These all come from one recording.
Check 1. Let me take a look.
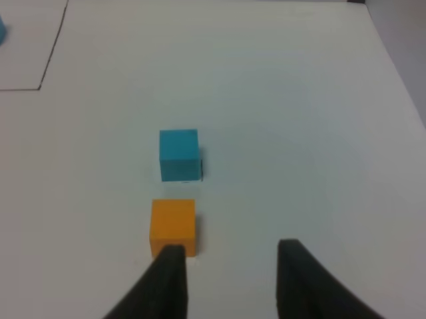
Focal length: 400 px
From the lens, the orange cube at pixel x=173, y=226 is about 0.354 meters away.
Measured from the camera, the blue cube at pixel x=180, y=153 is 0.403 meters away.
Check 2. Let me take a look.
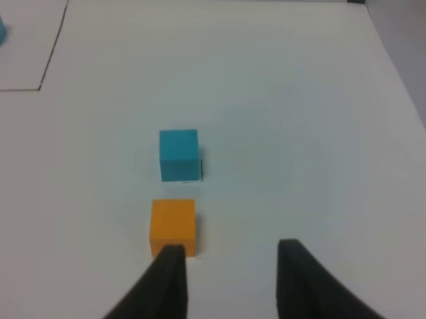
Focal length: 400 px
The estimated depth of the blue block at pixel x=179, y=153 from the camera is 0.403 meters.
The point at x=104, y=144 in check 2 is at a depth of 0.459 meters.
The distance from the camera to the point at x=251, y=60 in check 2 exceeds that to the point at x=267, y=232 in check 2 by 0.179 meters.
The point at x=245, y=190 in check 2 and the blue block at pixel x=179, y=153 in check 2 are 0.082 meters apart.
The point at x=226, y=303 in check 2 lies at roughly 0.349 meters from the camera.
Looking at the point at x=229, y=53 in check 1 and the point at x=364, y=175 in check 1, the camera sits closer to the point at x=364, y=175 in check 1.
